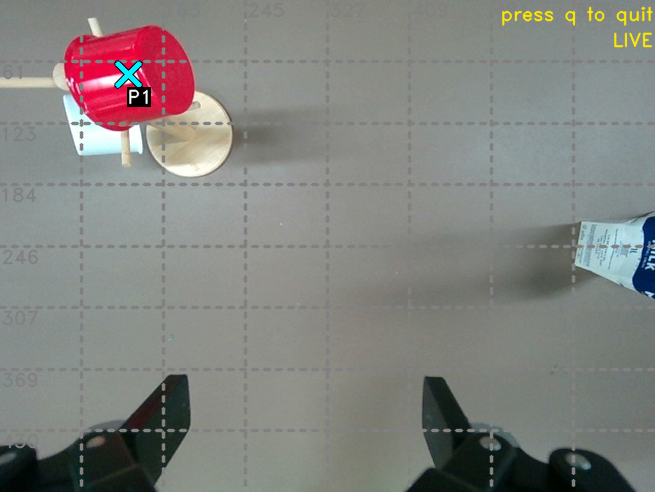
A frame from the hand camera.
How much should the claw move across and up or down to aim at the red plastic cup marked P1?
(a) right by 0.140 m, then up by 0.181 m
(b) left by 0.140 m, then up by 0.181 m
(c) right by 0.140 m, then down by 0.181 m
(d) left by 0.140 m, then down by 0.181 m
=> (b)
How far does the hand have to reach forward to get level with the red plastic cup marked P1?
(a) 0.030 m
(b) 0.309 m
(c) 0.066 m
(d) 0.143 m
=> (d)
